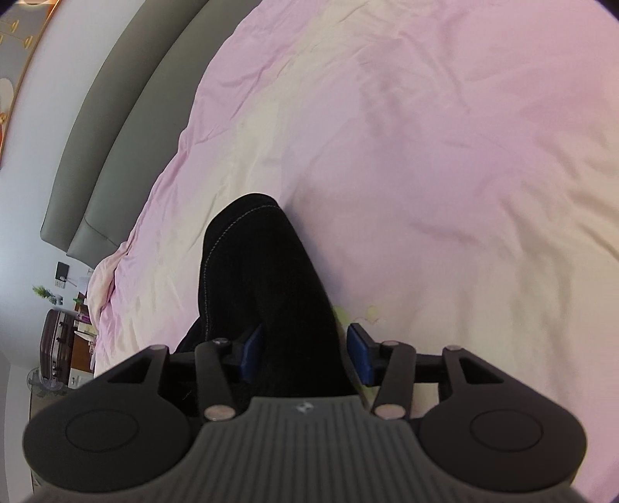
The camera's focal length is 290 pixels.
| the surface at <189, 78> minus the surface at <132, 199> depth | -21.5 centimeters |
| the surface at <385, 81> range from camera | 25.2 centimeters |
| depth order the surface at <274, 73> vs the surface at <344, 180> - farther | the surface at <274, 73> |
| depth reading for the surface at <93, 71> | 74.4 centimeters |
